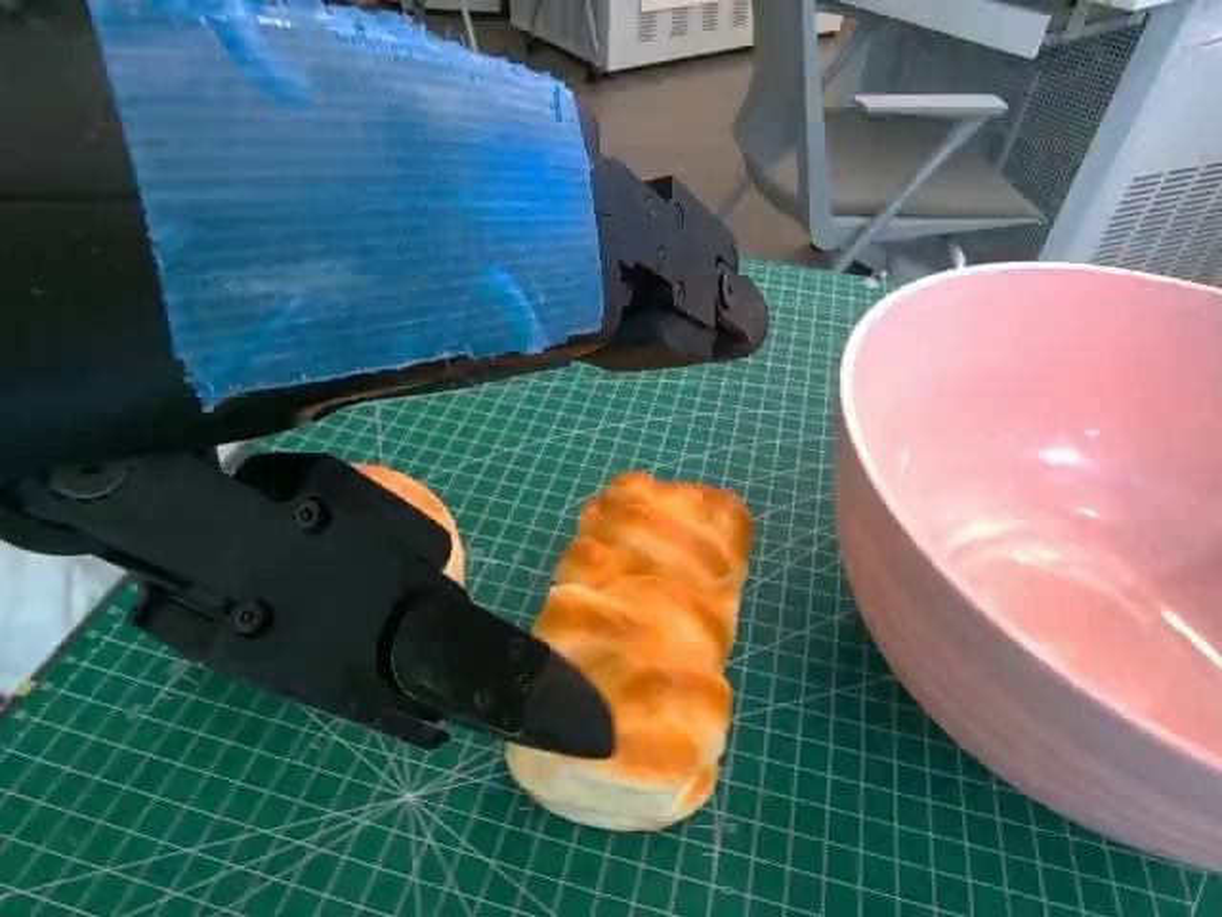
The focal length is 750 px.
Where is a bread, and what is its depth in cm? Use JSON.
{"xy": [640, 640], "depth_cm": 20.2}
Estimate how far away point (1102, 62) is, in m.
1.283
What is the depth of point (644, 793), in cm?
18.6
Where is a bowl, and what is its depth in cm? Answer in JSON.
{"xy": [1041, 554], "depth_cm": 27.8}
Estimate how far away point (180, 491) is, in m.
0.069
